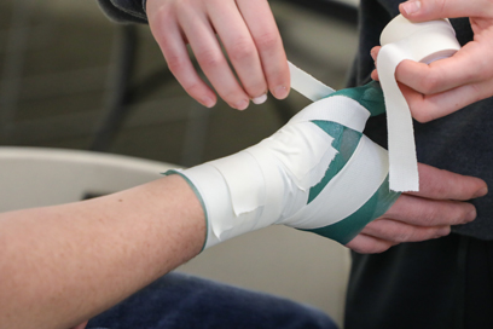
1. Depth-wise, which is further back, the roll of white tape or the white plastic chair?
The more distant is the white plastic chair.
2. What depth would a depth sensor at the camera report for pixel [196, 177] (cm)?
About 72.5 centimetres.
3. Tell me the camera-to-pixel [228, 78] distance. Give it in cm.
70.6 centimetres from the camera.
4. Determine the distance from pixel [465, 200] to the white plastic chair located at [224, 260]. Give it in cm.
approx 29.0 centimetres
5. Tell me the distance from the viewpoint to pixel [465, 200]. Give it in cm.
Estimated at 82.6 centimetres.
